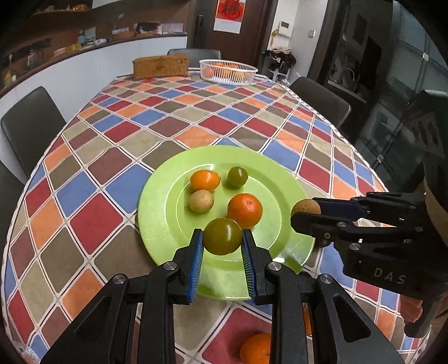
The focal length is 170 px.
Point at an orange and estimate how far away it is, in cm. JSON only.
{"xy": [245, 209], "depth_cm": 17.6}
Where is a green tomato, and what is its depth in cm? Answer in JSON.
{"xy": [223, 237], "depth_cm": 10.6}
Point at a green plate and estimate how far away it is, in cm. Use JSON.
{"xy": [167, 221], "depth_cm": 17.8}
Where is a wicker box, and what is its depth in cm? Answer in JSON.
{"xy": [159, 66], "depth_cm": 55.7}
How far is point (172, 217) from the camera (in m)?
0.186
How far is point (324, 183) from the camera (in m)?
0.279
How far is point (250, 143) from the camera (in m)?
0.319
